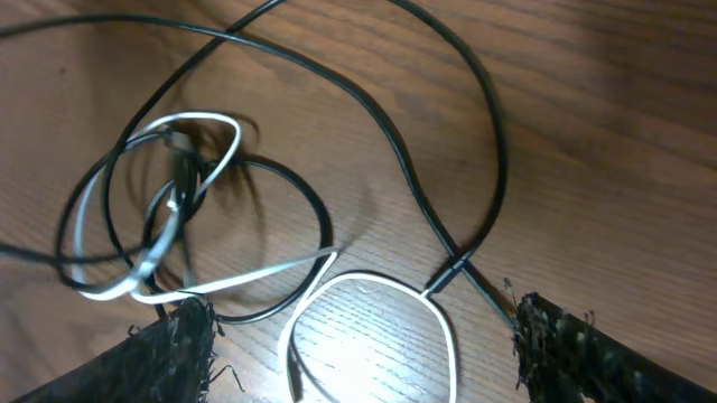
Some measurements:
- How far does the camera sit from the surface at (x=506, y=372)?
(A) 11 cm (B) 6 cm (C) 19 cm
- C
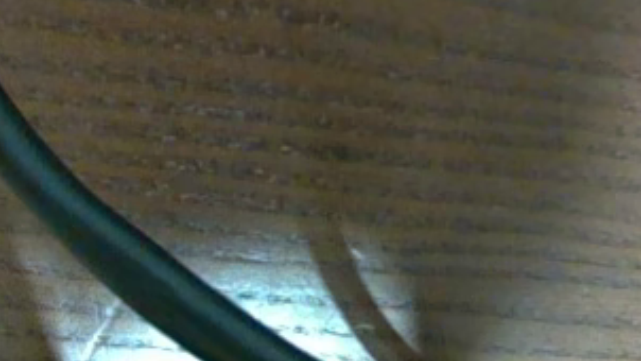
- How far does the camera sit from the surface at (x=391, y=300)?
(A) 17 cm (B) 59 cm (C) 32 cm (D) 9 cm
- D
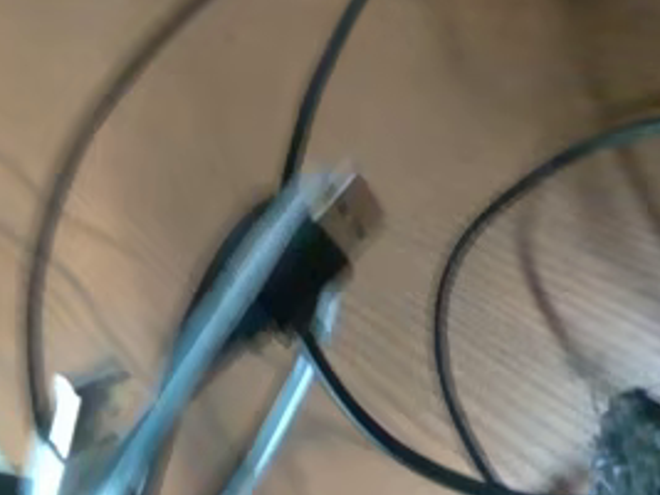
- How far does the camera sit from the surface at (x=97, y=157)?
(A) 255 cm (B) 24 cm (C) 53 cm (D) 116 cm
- C
